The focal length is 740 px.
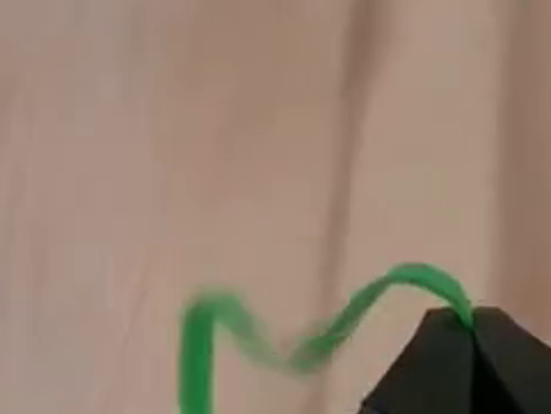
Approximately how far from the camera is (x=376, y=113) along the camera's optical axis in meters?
0.22

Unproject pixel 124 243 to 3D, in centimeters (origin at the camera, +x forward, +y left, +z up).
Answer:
(21.0, 4.0, -1.0)

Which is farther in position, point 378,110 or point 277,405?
point 378,110

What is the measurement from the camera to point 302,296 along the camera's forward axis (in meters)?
0.20

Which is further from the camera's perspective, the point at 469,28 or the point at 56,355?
the point at 469,28

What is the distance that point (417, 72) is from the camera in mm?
224

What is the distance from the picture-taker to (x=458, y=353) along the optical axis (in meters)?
0.09

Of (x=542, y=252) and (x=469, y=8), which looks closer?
(x=542, y=252)

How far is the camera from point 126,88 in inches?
8.91

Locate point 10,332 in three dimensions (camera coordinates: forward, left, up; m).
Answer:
(0.203, 0.067, -0.033)

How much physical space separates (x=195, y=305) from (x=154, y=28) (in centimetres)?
8.7

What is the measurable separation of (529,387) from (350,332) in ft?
0.41

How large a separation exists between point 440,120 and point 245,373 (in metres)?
0.09

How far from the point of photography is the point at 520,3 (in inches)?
9.07

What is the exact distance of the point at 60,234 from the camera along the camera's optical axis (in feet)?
0.69

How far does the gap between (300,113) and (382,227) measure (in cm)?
4.2

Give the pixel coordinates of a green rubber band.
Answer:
(307, 348)

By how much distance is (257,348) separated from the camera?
0.20 meters
